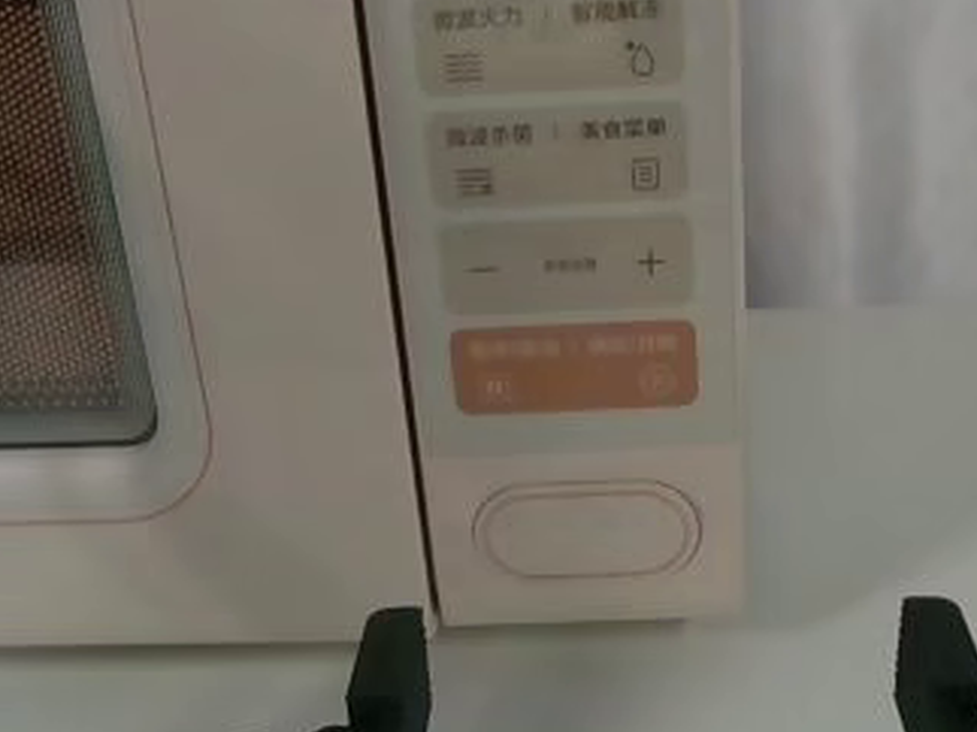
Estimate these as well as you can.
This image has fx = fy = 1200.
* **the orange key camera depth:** 0.287 m.
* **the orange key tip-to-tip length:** 0.058 m.
